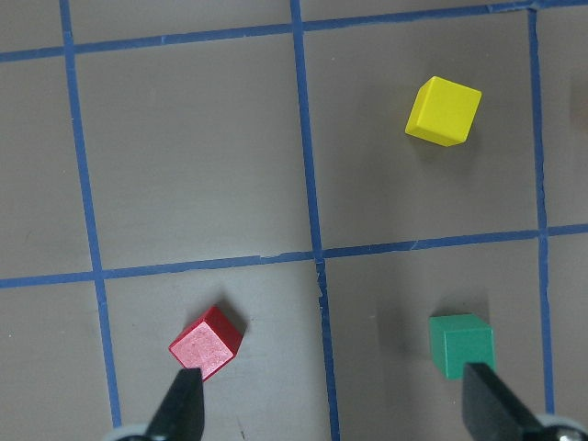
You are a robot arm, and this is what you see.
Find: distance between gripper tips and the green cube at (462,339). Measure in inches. The gap is 11.9 in.
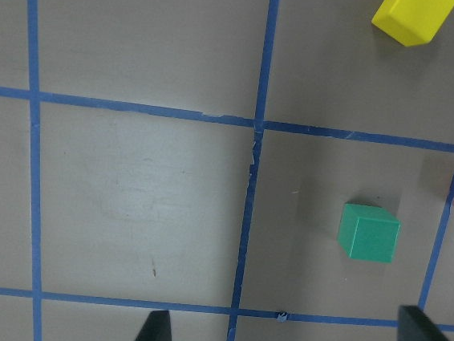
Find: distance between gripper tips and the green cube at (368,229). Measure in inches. The gap is 10.3 in.
